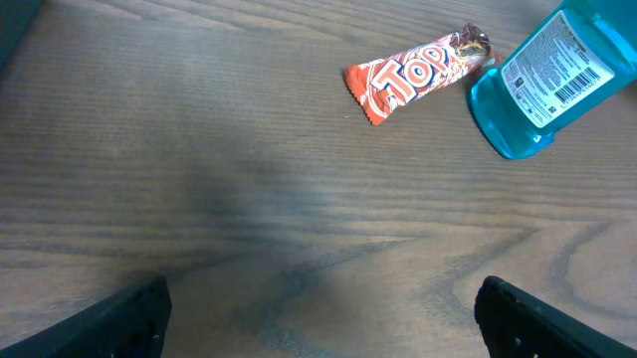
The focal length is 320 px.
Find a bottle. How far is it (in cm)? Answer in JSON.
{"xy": [571, 65], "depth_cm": 20.7}
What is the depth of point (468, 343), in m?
0.193
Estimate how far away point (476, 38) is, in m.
0.295
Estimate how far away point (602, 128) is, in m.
0.330
